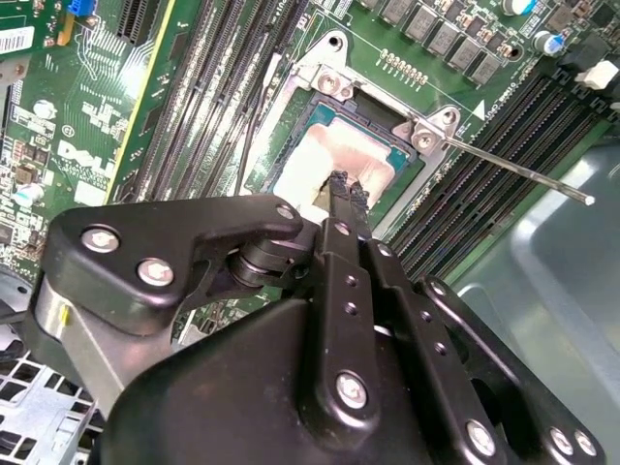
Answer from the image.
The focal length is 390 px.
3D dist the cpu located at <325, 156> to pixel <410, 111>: 1.5 inches
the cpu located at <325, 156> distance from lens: 6.4 inches
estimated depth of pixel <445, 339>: 3.5 inches
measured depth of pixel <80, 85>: 6.1 inches
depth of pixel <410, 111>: 6.1 inches
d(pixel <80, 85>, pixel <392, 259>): 5.6 inches
